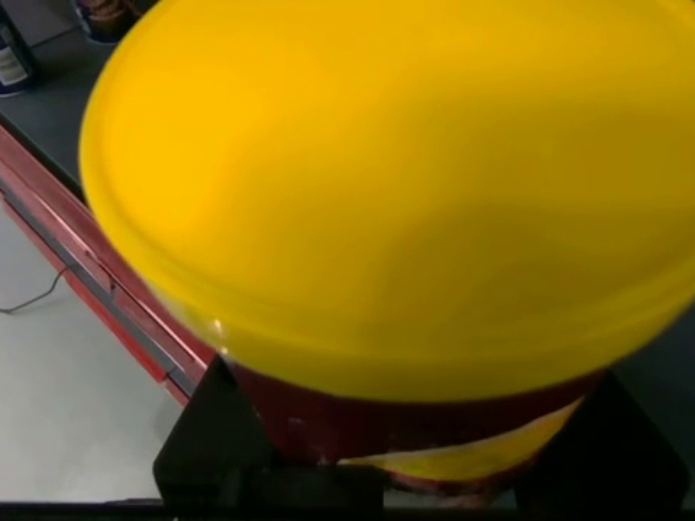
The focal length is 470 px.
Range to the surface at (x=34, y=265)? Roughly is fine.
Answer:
~138 centimeters.
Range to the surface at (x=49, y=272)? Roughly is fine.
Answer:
~136 centimeters.
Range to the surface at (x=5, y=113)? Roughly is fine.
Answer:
~48 centimeters.
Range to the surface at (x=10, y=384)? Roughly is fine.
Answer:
~122 centimeters.
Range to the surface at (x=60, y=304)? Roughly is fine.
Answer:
~132 centimeters.
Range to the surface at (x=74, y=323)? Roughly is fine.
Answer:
~129 centimeters.
